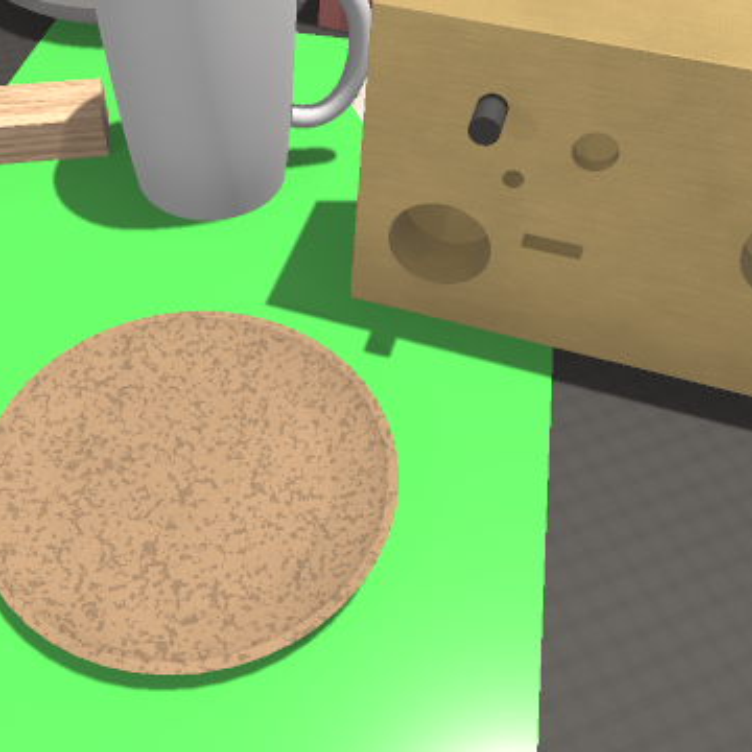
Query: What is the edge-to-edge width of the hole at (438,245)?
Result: approx. 0.037 meters
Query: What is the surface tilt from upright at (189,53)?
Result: approx. 1 degree
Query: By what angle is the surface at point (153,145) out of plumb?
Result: approx. 4 degrees
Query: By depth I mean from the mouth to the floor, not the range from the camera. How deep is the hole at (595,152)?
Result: approx. 0.005 meters
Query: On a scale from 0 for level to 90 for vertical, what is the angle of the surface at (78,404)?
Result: approx. 16 degrees
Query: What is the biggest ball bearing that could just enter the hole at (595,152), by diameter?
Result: approx. 0.014 meters
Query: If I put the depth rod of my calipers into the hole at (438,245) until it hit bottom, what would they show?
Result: approx. 0.023 meters
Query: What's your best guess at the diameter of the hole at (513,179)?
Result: approx. 0.007 meters
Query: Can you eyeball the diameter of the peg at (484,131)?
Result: approx. 0.010 meters
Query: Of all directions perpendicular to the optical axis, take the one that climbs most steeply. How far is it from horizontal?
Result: approx. 39 degrees
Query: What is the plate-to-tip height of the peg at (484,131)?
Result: approx. 0.013 meters
